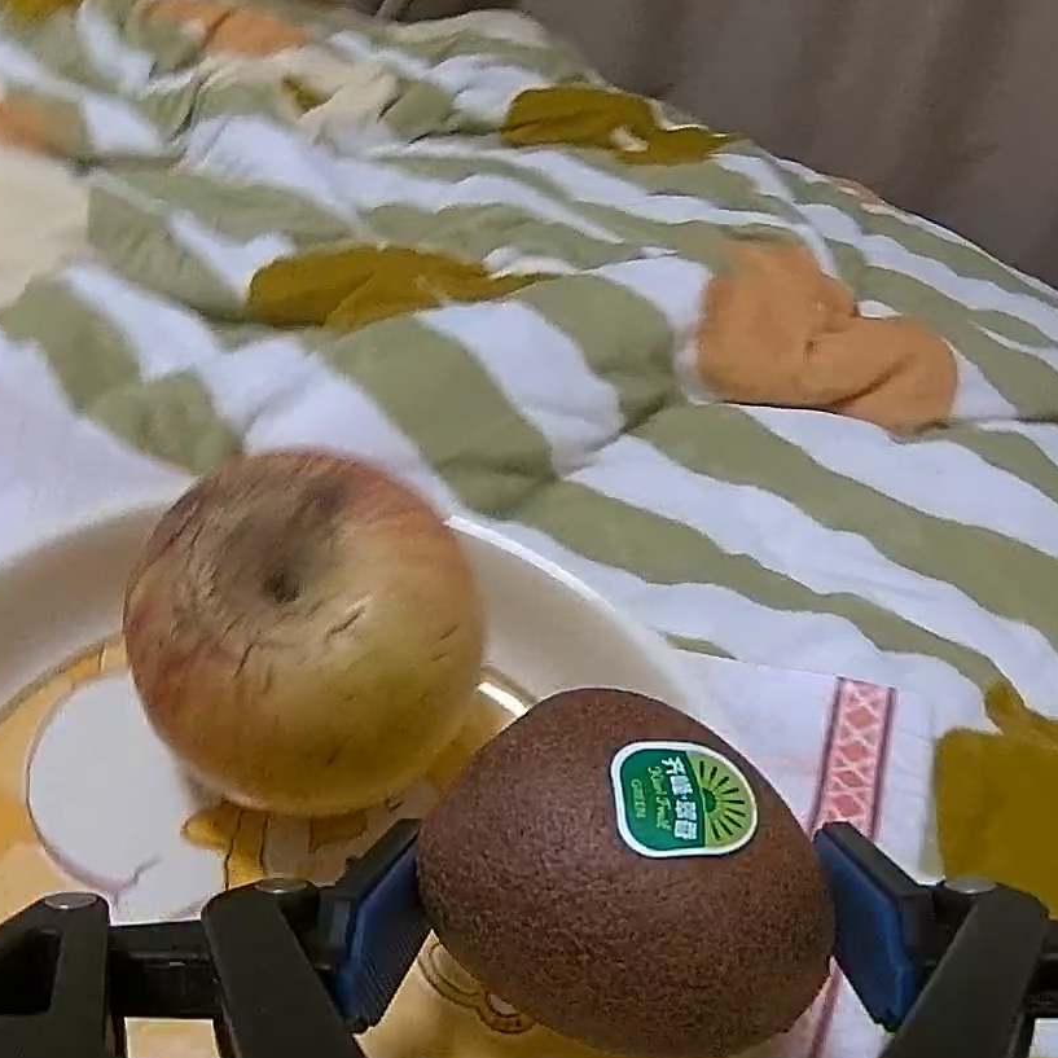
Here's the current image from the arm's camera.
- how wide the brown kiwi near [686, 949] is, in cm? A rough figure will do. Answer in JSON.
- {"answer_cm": 6}
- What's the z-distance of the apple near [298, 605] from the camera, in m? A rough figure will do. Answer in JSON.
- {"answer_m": 0.17}
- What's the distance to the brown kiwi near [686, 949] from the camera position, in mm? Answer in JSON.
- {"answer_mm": 112}
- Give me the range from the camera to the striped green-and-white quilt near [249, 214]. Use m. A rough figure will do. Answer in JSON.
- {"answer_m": 0.69}
